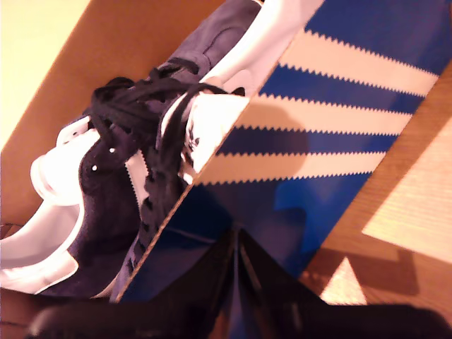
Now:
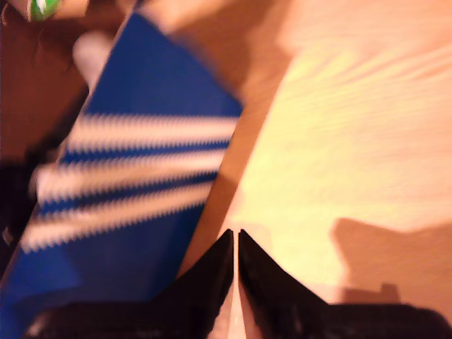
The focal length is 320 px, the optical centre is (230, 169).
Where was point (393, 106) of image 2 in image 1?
out of view
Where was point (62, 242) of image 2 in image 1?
[243, 185]
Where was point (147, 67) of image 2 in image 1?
out of view
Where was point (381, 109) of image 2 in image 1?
out of view
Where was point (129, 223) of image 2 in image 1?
[303, 175]
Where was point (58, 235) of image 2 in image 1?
[242, 175]
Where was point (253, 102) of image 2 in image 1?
out of view
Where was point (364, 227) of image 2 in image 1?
out of view
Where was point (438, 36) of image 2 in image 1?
out of view
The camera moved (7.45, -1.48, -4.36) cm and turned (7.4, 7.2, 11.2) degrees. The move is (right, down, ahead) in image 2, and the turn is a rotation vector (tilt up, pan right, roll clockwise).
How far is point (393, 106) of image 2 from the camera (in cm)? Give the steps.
Match in image 1: out of view, so can't triangulate
Estimated depth ≈ 19.2 cm
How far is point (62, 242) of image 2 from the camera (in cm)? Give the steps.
Match in image 1: (243, 185)
Lens distortion: small
Without the rotation = (243, 185) rotated by (-7.4, -7.2, -11.2) degrees = (210, 228)
Disparity in x = 210 - 62 = 148 px
Pixels from centre = 210 - 230 = -20 px
Depth = (focal length * move right - pixels from centre * move ahead) / disparity = (320 * 7.45 - (-20) * (-4.36)) / 148 = (2384 - 87.2) / 148 = 2296.8 / 148 = 15.5 cm
